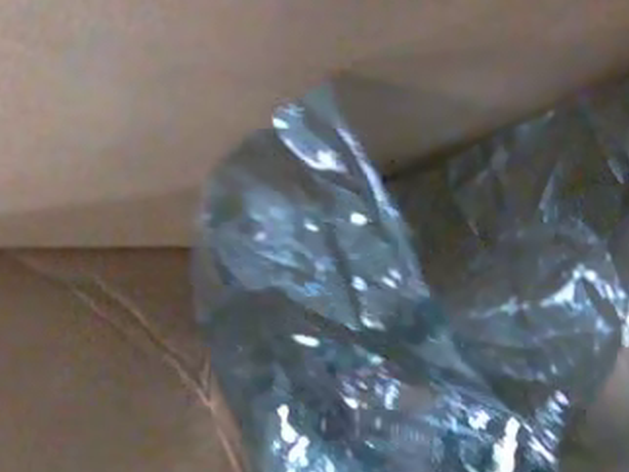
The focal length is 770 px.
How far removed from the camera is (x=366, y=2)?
12.8cm

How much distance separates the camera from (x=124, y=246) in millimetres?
268

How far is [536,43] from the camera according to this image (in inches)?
6.11

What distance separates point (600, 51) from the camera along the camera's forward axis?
6.46 inches

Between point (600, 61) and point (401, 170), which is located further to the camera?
point (401, 170)

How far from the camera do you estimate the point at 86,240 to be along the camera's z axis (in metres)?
0.252

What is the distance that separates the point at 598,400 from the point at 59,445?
0.523 ft

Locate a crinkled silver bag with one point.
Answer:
(422, 373)

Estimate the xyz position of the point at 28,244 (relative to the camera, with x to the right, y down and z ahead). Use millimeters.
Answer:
(-91, 3, 241)

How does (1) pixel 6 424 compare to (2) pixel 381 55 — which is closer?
(2) pixel 381 55

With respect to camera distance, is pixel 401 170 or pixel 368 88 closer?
pixel 368 88

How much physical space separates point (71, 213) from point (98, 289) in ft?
0.154

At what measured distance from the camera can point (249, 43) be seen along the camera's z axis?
136mm

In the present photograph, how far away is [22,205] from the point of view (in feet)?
0.671

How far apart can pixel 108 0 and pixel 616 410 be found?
0.154 metres

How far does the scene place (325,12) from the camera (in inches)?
5.07

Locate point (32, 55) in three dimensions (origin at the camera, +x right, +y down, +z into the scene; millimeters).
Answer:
(-47, -30, 127)

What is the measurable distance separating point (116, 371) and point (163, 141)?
10.9 centimetres
